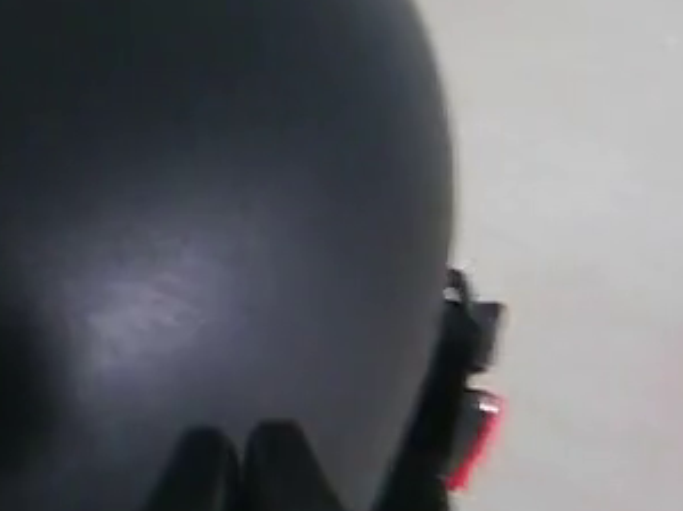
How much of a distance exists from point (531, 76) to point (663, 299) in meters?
0.130

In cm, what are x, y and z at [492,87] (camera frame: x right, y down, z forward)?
(7.5, -8.4, 57.2)

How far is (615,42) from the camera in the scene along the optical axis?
0.580m

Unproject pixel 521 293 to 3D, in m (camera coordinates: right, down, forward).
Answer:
(0.082, 0.017, 0.526)

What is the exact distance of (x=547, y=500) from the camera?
487 millimetres

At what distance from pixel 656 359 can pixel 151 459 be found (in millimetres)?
400

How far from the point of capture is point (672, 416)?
0.501m

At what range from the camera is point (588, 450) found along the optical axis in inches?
19.49

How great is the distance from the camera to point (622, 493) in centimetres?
48.8

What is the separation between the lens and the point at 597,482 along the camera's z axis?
19.27 inches

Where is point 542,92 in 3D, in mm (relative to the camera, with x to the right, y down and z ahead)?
(99, -82, 569)

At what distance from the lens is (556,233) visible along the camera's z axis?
538 mm

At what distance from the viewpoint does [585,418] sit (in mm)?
501

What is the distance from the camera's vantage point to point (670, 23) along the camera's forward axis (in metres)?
0.583
